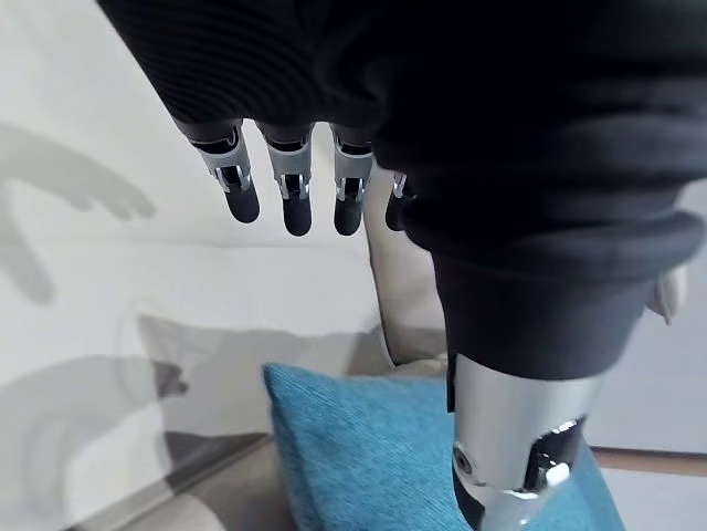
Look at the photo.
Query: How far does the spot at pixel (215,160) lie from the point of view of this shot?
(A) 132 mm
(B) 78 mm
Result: (A)
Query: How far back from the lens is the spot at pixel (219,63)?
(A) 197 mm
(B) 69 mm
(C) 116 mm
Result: (B)
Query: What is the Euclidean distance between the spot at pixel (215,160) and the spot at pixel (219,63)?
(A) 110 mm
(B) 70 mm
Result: (B)
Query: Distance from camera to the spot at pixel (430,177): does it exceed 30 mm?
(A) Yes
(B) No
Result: (A)
